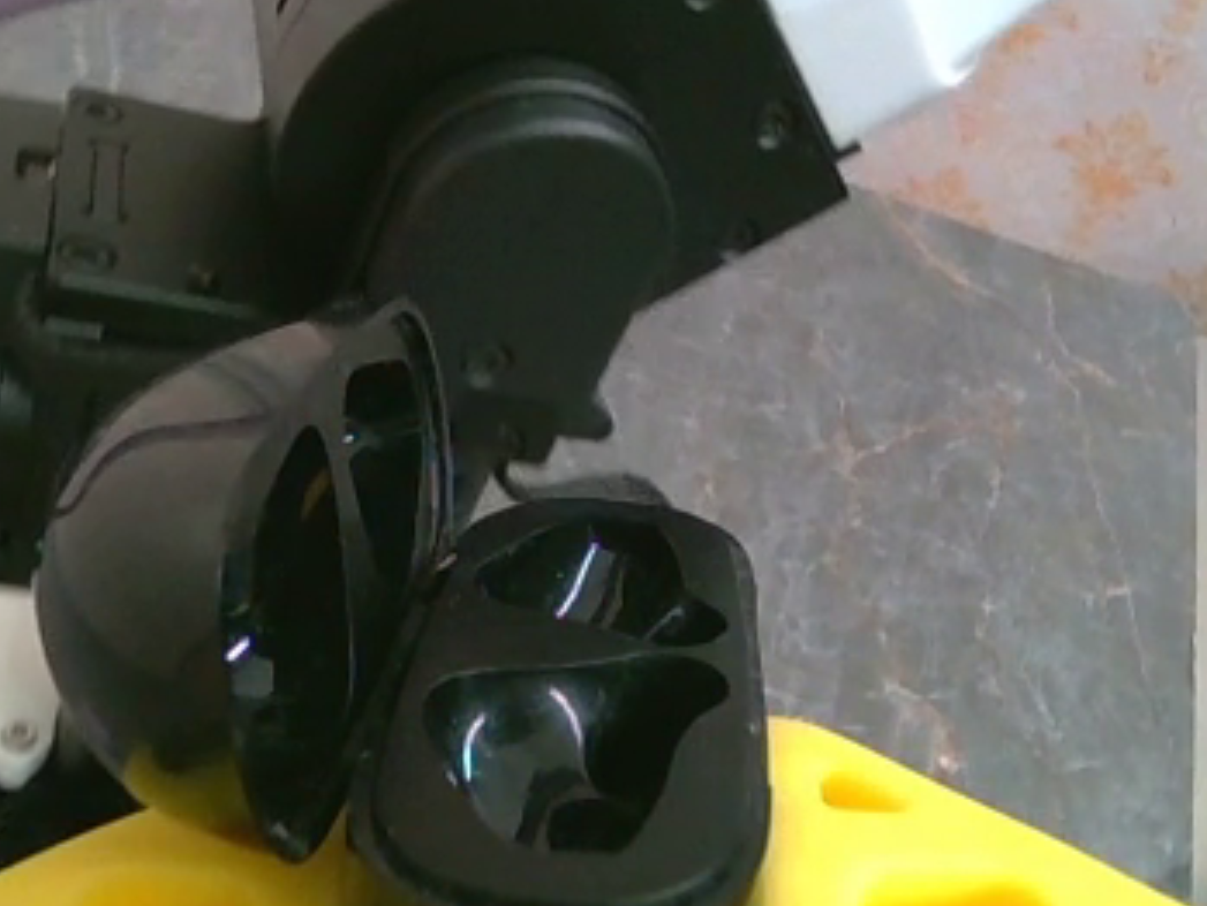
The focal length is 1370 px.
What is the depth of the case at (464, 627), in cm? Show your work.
True size ~ 4.0 cm
Edge pixels: (74, 477), (765, 743)
Size in the image = sqrt((765 - 74)**2 + (743 - 477)**2) = 740 px
Depth = focal length * true size / size in the image = 1370 * 4.0 / 740 = 7.4 cm
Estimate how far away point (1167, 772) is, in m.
0.43
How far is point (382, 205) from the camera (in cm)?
15.5
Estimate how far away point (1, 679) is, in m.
0.25
